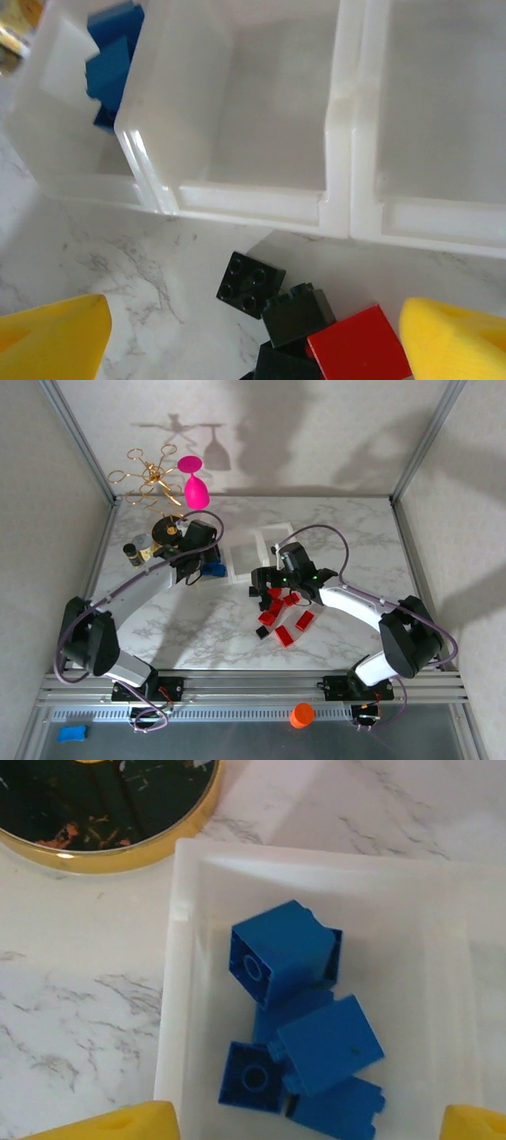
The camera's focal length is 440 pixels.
What distance is the containers located at 191,853 from the robot's fingertips, in centimeters?

13.5

